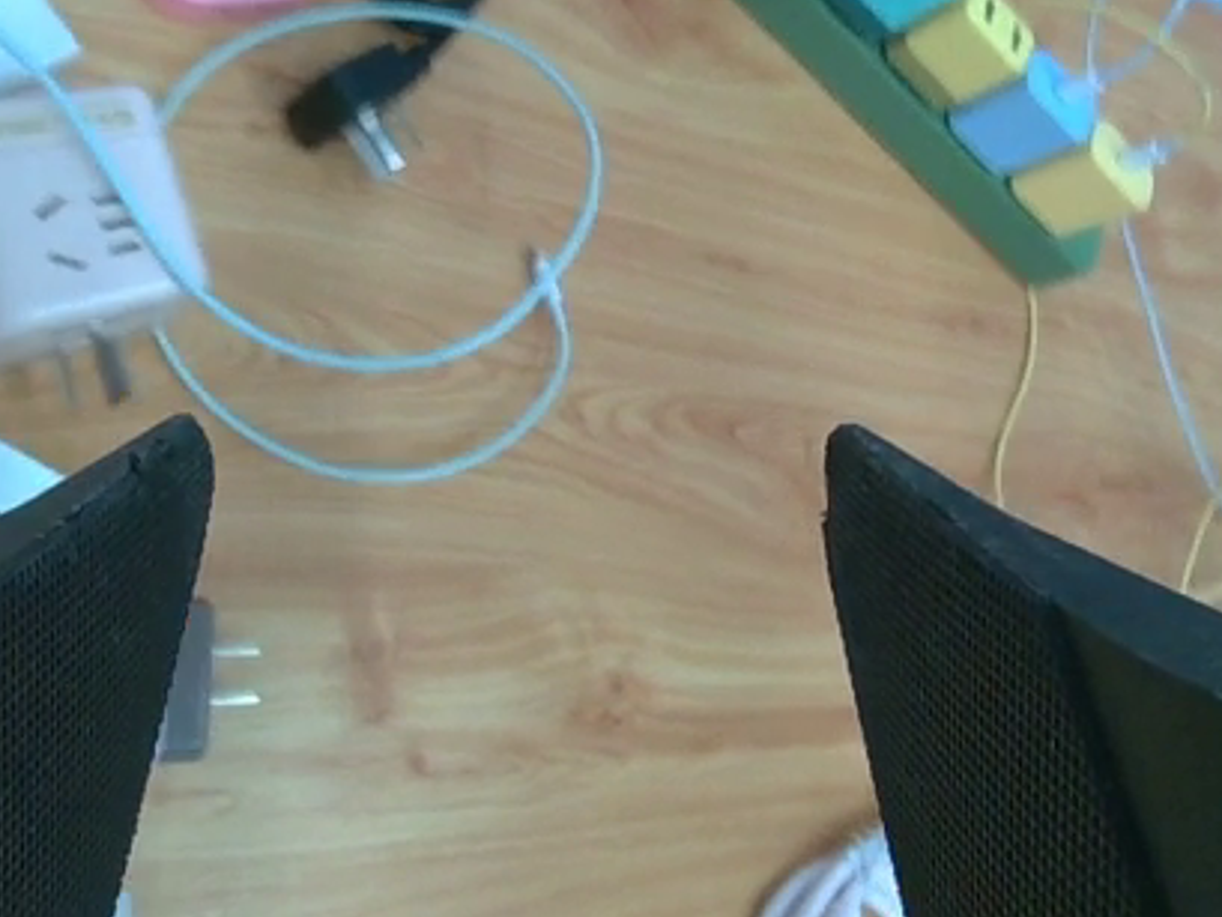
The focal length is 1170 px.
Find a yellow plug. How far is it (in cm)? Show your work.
Location: (969, 49)
Edges: (916, 86), (1015, 14)
Span in the image = √((1015 - 916)² + (86 - 14)²) = 122 px
Real span ≈ 4.8 cm
Depth = focal length · real span / span in the image = 1170 · 4.8 / 122 = 46.0 cm
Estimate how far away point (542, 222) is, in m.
0.424
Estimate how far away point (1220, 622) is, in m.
0.088
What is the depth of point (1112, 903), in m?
0.078
